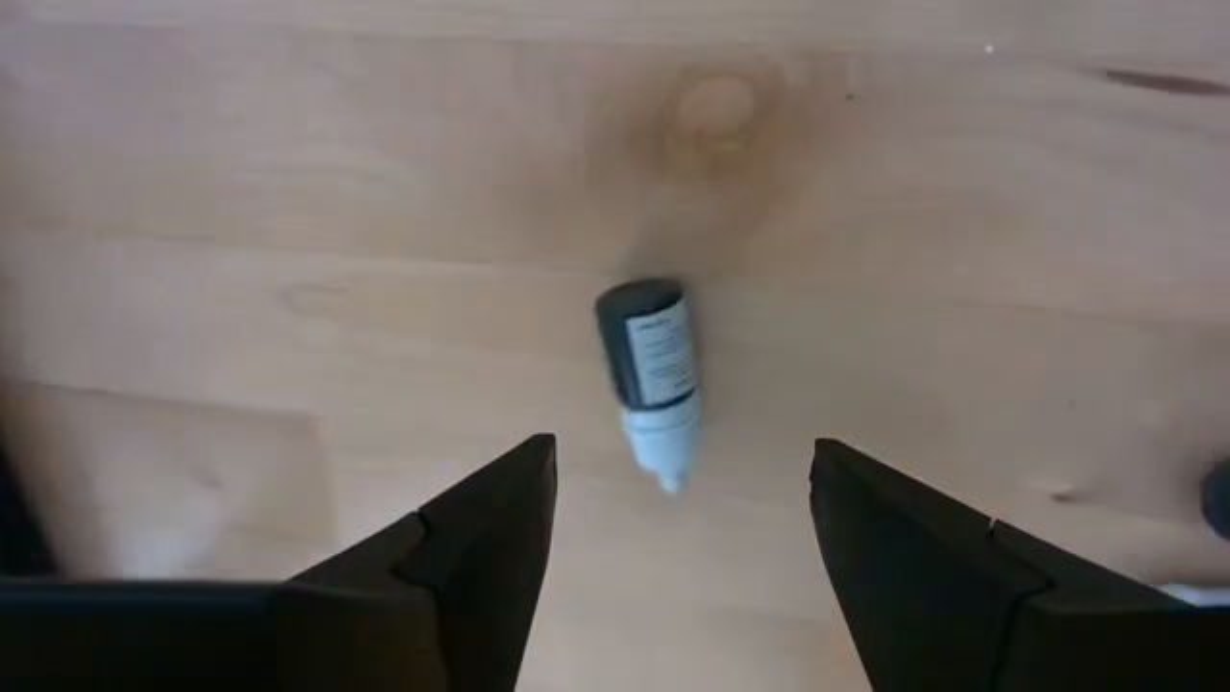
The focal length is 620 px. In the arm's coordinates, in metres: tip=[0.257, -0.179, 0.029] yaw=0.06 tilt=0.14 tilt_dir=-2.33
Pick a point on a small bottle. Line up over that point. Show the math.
Small bottle: at (642, 308)
Going straight down, the gripper lands at: (682, 376)
Gap right in the picture ≈ -0.009 m
Gap up in the picture ≈ 0.016 m
Picture right, in the arm's axes = (cos(yaw), sin(yaw)) = (cos(0.06), sin(0.06)) = (0.998, 0.060)
Picture up, in the arm's axes = (-sin(yaw), cos(yaw)) = (-0.060, 0.998)
Move = gap right * picture right + gap up * picture up = -0.009 * (0.998, 0.060) + 0.016 * (-0.060, 0.998) = (-0.010, 0.015) m
Goal = tip + move = (0.257, -0.179) + (-0.010, 0.015) = (0.247, -0.164) m
Length of the move = sqrt((-0.010)^2 + 0.015^2) = 0.018 m
Lined up before the move (within 0.02 m)? 0.018 < 0.02, so yes
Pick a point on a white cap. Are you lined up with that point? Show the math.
White cap: at (664, 429)
Going straight down, the gripper lands at: (682, 376)
Gap right in the picture ≈ -0.004 m
Gap up in the picture ≈ -0.013 m
Picture right, in the arm's axes = (cos(yaw), sin(yaw)) = (cos(0.06), sin(0.06)) = (0.998, 0.060)
Picture up, in the arm's axes = (-sin(yaw), cos(yaw)) = (-0.060, 0.998)
Move = gap right * picture right + gap up * picture up = -0.004 * (0.998, 0.060) + (-0.013) * (-0.060, 0.998) = (-0.003, -0.013) m
Goal = tip + move = (0.257, -0.179) + (-0.003, -0.013) = (0.254, -0.192) m
Length of the move = sqrt((-0.003)^2 + (-0.013)^2) = 0.013 m
Lined up (within 0.02 m)? 0.013 < 0.02, so yes
